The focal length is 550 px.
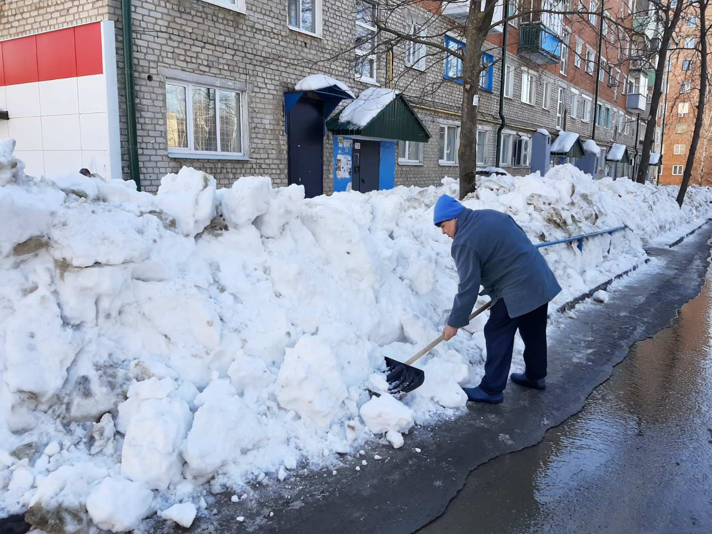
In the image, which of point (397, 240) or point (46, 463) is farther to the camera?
point (397, 240)

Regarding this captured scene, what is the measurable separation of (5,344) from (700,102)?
25.1m

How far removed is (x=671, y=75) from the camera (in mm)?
46042

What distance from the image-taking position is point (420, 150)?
16016 millimetres

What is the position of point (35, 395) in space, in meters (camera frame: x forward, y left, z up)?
(2.84, 1.65, -0.66)

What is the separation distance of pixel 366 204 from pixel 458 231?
7.06 feet

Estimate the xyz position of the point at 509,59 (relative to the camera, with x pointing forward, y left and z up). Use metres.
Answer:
(20.57, -5.82, 7.84)

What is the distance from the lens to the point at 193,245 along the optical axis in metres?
3.85

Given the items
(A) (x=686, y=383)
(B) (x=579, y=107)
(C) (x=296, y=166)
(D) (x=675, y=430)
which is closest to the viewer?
(D) (x=675, y=430)

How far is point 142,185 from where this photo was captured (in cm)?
866

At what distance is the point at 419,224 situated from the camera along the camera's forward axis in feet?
20.4

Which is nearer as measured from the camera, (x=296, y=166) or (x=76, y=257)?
(x=76, y=257)

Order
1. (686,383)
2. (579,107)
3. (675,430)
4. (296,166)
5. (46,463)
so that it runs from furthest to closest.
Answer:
1. (579,107)
2. (296,166)
3. (686,383)
4. (675,430)
5. (46,463)

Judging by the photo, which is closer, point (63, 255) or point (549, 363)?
point (63, 255)

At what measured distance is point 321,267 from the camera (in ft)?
14.1

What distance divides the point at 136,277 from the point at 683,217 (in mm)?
20677

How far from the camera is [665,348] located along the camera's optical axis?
5491 mm

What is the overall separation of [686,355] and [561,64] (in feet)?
77.7

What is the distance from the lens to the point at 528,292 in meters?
3.80

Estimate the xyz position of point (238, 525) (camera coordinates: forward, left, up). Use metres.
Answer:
(2.55, 0.55, -1.21)

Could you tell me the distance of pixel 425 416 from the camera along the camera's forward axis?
3.64 metres

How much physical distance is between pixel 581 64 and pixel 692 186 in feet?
33.3

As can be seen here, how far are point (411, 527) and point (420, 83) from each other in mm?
14454
